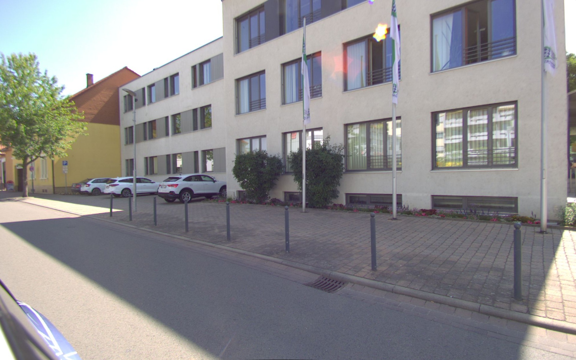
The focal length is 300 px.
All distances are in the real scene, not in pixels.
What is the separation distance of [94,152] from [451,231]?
33232 mm

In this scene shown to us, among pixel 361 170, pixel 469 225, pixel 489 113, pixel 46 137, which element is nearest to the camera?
pixel 469 225

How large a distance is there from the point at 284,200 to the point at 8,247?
33.1ft

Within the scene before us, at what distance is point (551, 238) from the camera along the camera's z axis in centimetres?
627

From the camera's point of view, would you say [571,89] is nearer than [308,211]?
Yes

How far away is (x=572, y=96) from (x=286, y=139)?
33.5ft

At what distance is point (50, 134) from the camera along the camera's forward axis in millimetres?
23837

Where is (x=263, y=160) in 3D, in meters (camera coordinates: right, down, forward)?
(-0.89, -0.80, 13.39)

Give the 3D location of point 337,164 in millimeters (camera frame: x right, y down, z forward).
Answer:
(2053, -530, 11338)

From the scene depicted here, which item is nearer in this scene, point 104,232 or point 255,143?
point 104,232

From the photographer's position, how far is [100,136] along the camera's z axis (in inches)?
1218

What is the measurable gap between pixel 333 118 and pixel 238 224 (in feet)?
20.3

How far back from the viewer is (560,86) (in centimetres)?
814

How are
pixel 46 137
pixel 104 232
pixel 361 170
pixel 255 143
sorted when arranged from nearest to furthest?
pixel 104 232
pixel 361 170
pixel 255 143
pixel 46 137

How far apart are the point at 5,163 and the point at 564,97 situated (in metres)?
56.5

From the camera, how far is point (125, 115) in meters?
31.4

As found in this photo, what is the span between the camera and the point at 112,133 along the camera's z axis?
31.8 meters

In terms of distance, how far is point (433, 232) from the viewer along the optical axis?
716cm

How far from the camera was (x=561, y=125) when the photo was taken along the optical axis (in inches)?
320

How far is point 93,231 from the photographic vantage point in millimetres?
8933

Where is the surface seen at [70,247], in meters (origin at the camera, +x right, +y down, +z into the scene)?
(-4.82, 1.50, 6.76)

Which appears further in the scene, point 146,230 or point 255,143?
point 255,143

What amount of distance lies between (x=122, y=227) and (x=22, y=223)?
13.8ft
